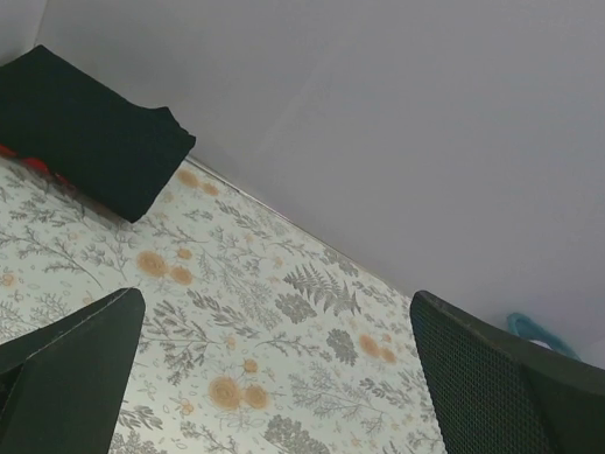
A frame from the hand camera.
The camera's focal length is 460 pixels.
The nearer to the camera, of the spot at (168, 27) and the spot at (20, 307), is the spot at (20, 307).
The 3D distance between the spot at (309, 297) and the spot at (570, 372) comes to 24.8 inches.
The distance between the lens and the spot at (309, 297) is 27.8 inches.
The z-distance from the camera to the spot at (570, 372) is 3.3 inches.
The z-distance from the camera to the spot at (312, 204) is 32.8 inches.
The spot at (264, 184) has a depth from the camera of 32.1 inches.
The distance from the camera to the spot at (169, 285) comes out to 21.7 inches.
